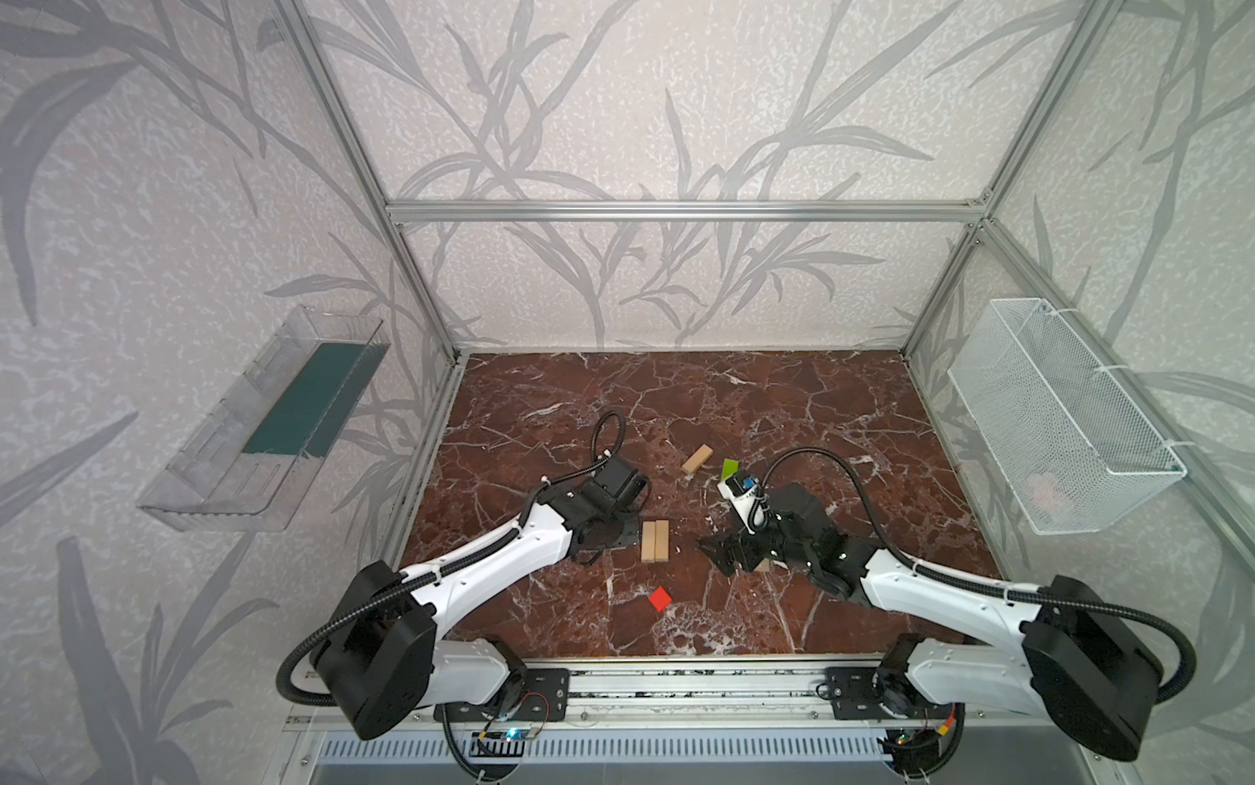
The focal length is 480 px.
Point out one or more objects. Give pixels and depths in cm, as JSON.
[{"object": "plain wood block", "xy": [648, 531], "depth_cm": 91.7}, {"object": "far wood block", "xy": [699, 455], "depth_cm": 103.3}, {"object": "wood block", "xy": [661, 530], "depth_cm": 92.3}, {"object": "red block", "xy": [660, 598], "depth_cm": 84.4}]
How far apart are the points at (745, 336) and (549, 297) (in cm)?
50.7
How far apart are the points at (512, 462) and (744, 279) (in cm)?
67.1
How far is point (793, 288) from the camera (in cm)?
115.1
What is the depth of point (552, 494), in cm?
60.3
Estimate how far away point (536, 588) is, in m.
0.866
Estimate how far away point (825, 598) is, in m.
0.850
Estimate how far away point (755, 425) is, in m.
1.095
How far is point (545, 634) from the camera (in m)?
0.814
